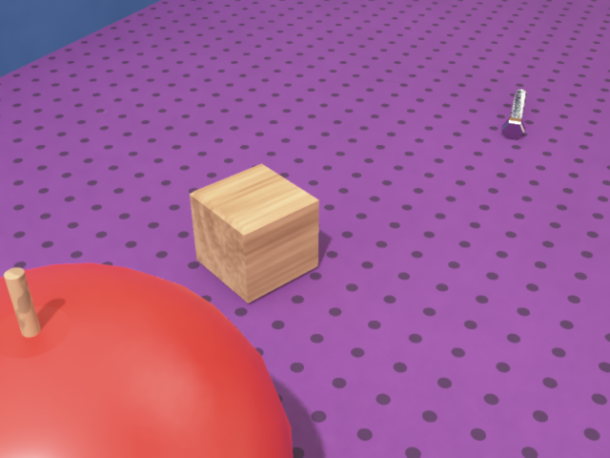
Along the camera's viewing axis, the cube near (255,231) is 19 cm out.
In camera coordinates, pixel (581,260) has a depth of 22 cm.
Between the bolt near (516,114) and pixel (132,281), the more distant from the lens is the bolt near (516,114).
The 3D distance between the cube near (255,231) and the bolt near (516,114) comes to 15 cm.
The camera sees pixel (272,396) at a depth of 11 cm.
